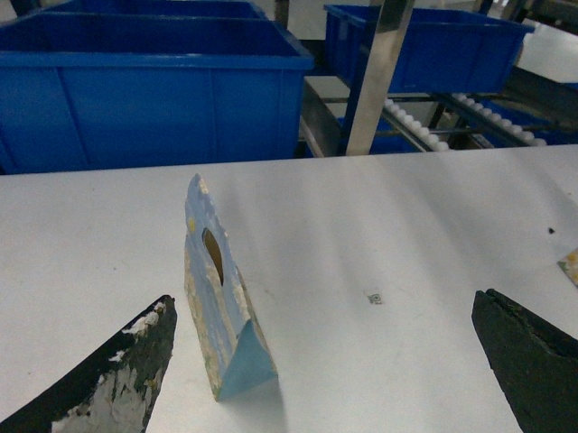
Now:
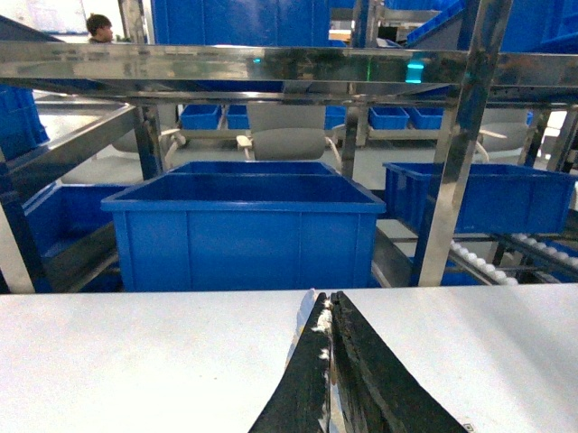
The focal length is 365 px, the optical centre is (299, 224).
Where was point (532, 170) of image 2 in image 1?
[485, 18]
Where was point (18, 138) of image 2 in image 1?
out of view
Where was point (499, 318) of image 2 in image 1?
[423, 188]
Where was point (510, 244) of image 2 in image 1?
[449, 105]
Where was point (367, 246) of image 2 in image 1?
[292, 109]
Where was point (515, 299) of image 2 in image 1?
[441, 166]
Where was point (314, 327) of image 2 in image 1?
on the gripper
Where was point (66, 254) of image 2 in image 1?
out of view
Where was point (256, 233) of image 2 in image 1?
[155, 95]
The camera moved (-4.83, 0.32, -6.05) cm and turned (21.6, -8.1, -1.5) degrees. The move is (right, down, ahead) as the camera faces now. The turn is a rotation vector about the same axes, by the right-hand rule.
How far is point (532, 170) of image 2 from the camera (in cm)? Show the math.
In image 1: (485, 18)
Lens distortion: small
Corrected for the turn = (485, 18) rotated by (-21.6, 8.1, 1.5) degrees = (530, 170)
Disparity in x = 530 − 532 = -2 px, too small to triangulate
Estimated depth ≈ 112.7 cm
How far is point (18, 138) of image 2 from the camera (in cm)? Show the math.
In image 1: out of view, so can't triangulate
Estimated depth ≈ 71.5 cm
